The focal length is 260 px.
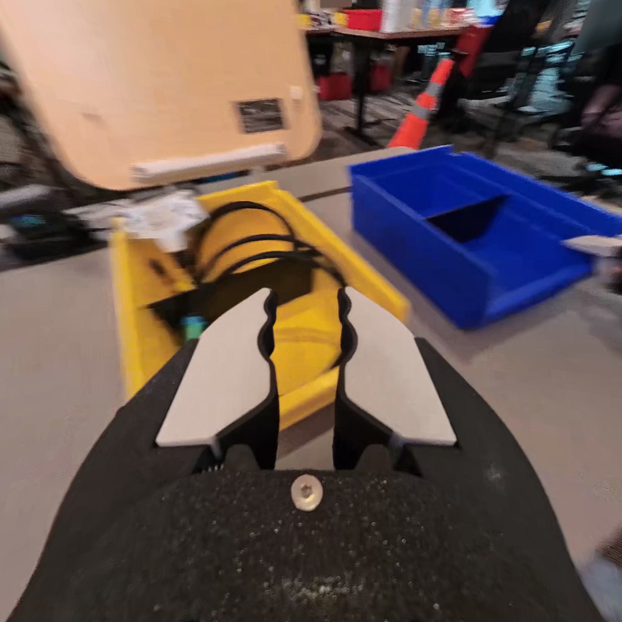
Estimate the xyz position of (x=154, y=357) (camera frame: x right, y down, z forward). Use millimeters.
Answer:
(-132, 39, 221)

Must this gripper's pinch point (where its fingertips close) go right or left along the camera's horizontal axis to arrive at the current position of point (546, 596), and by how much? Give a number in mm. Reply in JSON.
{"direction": "right", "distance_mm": 36}

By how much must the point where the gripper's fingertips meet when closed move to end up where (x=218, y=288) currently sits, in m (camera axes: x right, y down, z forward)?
(-0.099, -0.014, 0.139)

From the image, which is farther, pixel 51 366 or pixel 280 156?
pixel 280 156

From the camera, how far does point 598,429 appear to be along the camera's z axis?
0.813 feet

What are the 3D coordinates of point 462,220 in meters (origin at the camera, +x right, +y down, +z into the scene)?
(0.225, -0.134, 0.387)

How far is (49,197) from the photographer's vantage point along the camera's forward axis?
40.3 cm

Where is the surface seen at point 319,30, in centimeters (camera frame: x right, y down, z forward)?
(10.4, -327.7, 304.6)

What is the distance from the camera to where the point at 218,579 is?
0.129 ft

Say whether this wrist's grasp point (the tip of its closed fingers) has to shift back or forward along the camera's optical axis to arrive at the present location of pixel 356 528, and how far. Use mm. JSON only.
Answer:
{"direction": "back", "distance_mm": 98}

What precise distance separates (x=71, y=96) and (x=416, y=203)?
0.531 m

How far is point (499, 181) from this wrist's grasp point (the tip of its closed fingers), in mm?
437

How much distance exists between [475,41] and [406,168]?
271.1 centimetres

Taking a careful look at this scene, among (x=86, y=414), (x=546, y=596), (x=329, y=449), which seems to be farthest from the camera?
(x=86, y=414)

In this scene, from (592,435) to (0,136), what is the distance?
4.875 metres

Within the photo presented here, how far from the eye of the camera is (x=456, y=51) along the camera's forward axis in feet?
6.861

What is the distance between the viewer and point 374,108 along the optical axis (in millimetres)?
3479

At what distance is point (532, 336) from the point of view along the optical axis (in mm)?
319

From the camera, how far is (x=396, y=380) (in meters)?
0.076

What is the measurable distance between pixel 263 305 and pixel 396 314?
15.2cm

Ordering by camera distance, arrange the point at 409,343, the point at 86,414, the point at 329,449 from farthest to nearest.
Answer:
the point at 86,414, the point at 329,449, the point at 409,343

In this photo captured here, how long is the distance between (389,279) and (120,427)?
1.221 feet

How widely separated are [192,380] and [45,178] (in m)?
3.126

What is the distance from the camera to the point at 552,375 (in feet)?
0.934

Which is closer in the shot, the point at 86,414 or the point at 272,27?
the point at 86,414

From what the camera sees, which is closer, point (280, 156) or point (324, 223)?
point (280, 156)

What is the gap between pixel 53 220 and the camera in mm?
417
